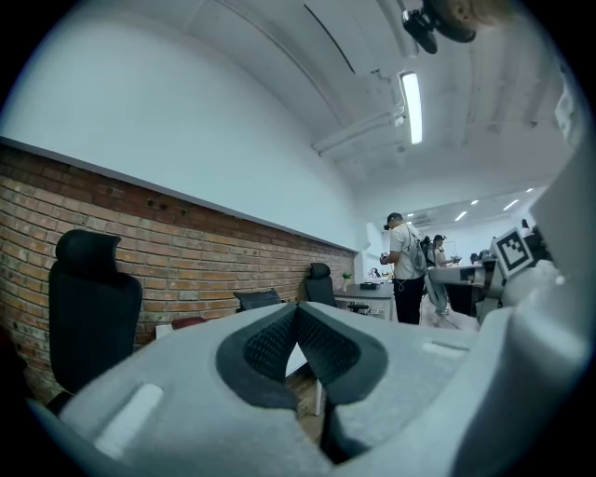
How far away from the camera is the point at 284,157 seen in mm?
1281

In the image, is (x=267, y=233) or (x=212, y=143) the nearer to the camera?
(x=212, y=143)

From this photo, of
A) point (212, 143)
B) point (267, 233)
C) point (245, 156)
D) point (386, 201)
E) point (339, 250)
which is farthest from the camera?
point (386, 201)

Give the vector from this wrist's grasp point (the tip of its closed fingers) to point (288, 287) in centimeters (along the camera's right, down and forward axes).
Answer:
(-9.5, 41.7, 114.4)

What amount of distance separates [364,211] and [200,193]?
310.0cm

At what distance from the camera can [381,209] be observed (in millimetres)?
2763

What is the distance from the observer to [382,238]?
5.162m

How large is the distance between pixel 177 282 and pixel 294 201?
1.101 m

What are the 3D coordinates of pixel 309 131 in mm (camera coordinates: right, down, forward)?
(186, -1634, 1890)

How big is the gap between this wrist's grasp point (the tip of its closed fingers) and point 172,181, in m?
0.811

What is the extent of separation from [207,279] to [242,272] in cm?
24.8

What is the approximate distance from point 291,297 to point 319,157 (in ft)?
6.462

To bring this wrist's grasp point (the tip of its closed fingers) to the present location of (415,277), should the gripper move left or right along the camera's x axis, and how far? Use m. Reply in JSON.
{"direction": "right", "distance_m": 1.251}

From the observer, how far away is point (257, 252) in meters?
1.060

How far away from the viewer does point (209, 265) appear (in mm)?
763

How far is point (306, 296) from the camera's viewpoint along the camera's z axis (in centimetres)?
144.9

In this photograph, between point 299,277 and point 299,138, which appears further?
point 299,138

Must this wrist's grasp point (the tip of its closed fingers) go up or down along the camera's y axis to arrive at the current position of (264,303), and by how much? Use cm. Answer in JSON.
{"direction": "down", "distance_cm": 31.4}

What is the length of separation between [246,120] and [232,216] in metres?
0.822

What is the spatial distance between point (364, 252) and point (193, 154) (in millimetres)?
3170

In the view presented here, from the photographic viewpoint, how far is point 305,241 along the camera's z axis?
1.580 metres

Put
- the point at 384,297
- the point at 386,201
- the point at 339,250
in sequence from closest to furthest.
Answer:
the point at 384,297
the point at 339,250
the point at 386,201

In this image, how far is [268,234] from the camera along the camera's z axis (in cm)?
117.1

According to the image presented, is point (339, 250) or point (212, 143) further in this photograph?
point (339, 250)

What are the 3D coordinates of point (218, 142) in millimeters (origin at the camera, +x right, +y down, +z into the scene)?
(-510, -610, 735)

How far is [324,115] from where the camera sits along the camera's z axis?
5.362 feet

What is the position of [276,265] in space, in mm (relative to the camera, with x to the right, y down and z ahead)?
(-186, 246, 1188)
